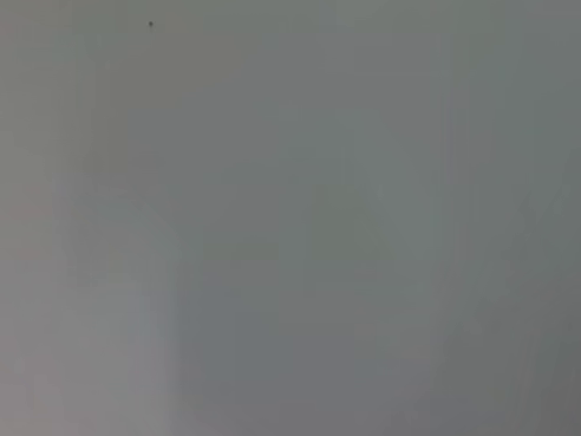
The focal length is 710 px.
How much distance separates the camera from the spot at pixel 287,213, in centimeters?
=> Approximately 20.3 centimeters.
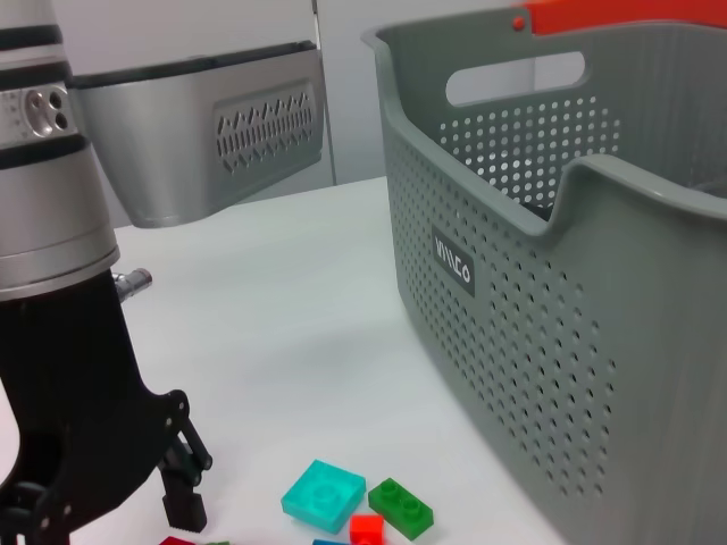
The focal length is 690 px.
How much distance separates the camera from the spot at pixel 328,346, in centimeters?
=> Approximately 47.5 centimeters.
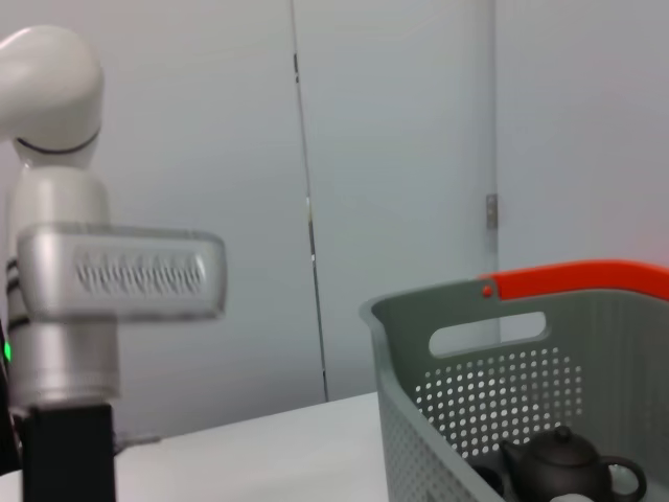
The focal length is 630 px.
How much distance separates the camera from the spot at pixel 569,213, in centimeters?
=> Approximately 64.7 centimeters.
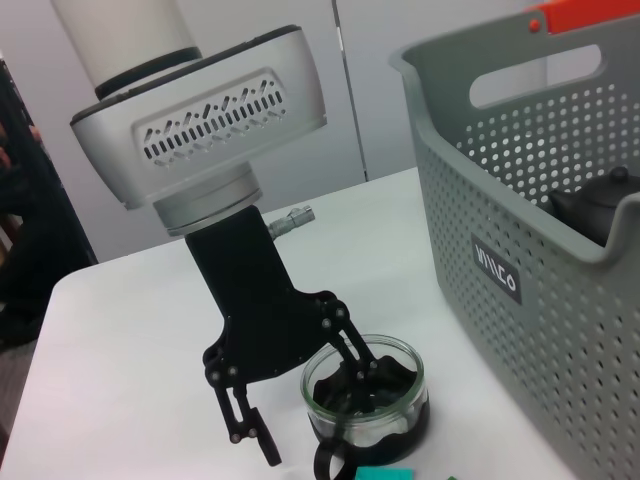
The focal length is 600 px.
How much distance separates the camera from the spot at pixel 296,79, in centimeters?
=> Approximately 26.8 centimeters.
